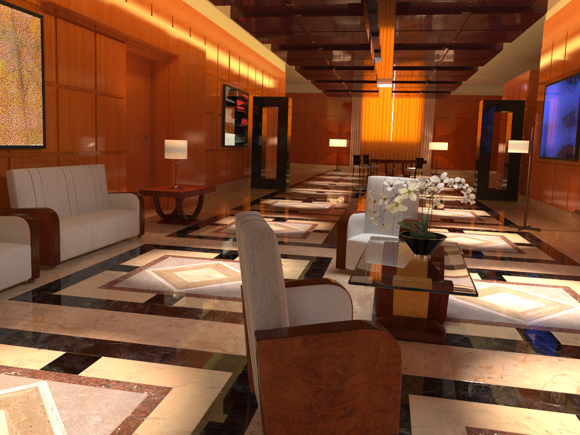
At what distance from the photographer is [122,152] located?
7444mm

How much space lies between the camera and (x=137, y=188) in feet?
28.4

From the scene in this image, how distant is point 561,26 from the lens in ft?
31.2

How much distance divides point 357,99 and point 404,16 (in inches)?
654

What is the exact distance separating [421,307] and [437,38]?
7.20 meters

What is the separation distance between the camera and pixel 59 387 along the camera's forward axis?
2.58 metres

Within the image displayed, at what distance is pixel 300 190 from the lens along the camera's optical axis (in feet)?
44.7

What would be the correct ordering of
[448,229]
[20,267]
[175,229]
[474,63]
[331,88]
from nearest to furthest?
[20,267], [175,229], [448,229], [474,63], [331,88]

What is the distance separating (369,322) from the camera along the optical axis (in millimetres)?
1961

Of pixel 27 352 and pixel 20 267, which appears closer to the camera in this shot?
pixel 27 352

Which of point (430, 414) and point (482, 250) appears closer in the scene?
point (430, 414)

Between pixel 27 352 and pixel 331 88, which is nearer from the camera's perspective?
pixel 27 352

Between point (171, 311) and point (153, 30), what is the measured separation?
5.47 m

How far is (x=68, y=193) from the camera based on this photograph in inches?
221

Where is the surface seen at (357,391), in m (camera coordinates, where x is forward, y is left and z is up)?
(1.91, -0.26, -0.74)

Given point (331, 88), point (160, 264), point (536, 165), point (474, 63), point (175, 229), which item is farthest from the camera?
point (331, 88)

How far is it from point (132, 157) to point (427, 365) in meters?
6.69

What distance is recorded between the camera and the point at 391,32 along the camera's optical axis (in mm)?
12835

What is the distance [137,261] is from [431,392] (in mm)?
3502

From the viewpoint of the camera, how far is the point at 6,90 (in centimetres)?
504

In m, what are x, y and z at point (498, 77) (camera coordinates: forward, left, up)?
(20.49, -8.52, 4.88)

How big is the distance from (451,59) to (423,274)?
30.9ft

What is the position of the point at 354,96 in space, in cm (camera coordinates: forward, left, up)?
(2074, -268, 419)
